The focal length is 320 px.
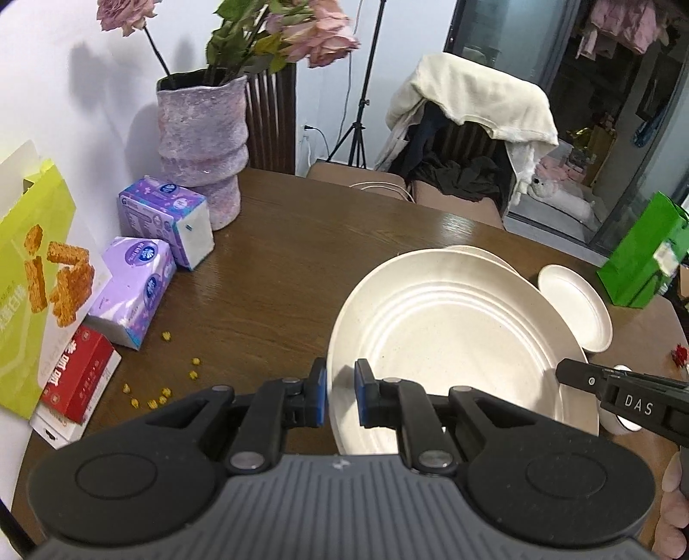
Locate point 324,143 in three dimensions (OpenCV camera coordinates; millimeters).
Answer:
(-93, -738, 1540)

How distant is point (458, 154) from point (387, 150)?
0.995ft

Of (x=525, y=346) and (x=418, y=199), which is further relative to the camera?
(x=418, y=199)

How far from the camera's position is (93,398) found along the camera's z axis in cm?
27.4

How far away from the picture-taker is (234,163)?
41.8 cm

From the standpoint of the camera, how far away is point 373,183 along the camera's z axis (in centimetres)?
115.2

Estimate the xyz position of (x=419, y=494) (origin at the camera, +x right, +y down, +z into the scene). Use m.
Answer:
(0.014, 0.038, 0.049)

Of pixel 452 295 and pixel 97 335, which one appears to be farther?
pixel 97 335

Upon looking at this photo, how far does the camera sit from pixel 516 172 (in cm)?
115.8

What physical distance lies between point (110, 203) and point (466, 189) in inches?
46.70

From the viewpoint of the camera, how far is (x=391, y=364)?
177mm

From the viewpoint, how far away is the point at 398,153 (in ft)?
4.013

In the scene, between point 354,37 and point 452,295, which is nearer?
point 452,295

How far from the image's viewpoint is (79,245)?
0.832 feet

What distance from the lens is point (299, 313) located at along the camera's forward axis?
0.420 m

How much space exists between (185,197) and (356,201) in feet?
1.058

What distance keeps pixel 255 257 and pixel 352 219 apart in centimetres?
18.8

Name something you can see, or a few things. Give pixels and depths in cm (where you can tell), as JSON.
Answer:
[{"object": "red box", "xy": [80, 379], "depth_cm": 24.7}, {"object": "smaller cream plate", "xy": [577, 306], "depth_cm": 51.0}, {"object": "yellow-green snack box", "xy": [35, 276]}, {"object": "brown table", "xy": [280, 267], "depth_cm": 46.6}]
